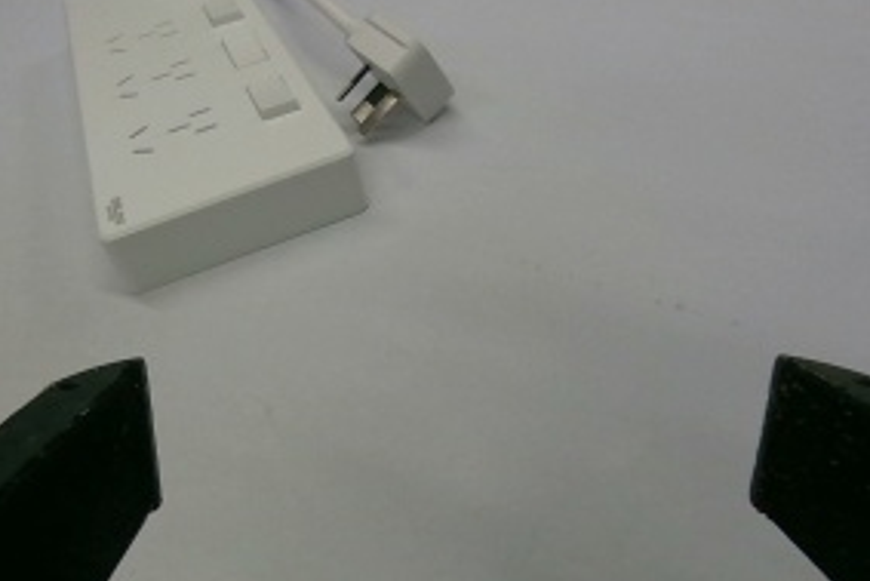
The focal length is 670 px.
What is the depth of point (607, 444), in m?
0.164
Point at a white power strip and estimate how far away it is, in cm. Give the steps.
Position in the image: (222, 158)
Edge pixels: (89, 150), (304, 75)
Apparent span = sqrt((304 - 89)**2 + (150 - 75)**2) = 228 px
Physical span ~ 8.3 cm
Depth = focal length * physical span / apparent span = 670 * 8.3 / 228 = 24.4 cm
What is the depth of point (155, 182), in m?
0.221
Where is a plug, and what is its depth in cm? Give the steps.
Position in the image: (413, 84)
Edge pixels: (351, 28), (406, 106)
Apparent span = sqrt((406 - 351)**2 + (106 - 28)**2) = 95 px
Physical span ~ 3.6 cm
Depth = focal length * physical span / apparent span = 670 * 3.6 / 95 = 25.4 cm
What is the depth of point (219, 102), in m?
0.247
